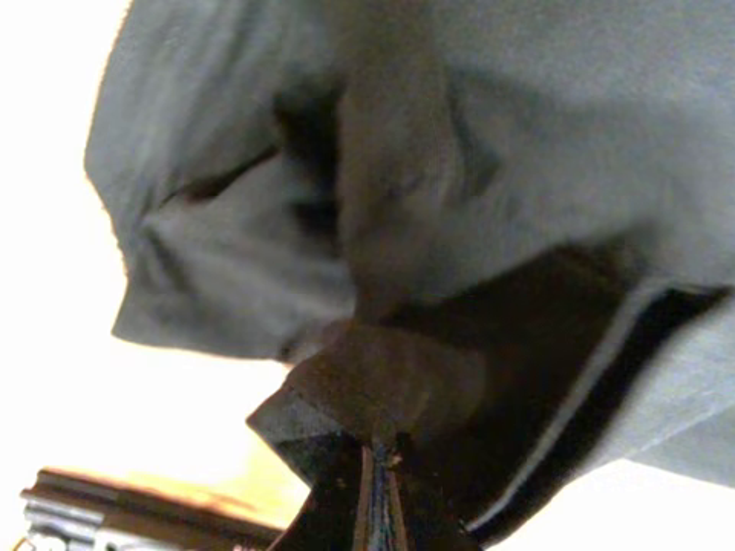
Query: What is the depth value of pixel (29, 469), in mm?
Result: 304 mm
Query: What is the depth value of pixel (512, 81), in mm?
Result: 158 mm
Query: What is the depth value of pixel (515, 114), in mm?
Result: 164 mm
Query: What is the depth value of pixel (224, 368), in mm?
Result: 240 mm
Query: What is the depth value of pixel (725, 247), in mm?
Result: 173 mm
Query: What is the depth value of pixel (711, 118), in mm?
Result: 155 mm
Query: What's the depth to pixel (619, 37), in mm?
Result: 147 mm
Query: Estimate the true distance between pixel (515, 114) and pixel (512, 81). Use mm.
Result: 11 mm
